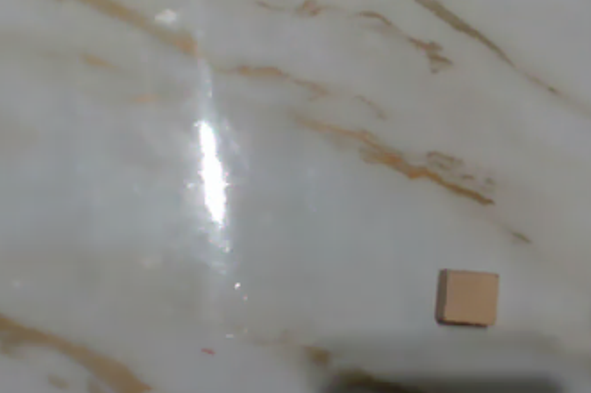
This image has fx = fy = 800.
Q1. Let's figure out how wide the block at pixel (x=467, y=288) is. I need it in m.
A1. approx. 0.022 m

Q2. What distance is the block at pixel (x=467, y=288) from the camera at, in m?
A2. approx. 0.310 m

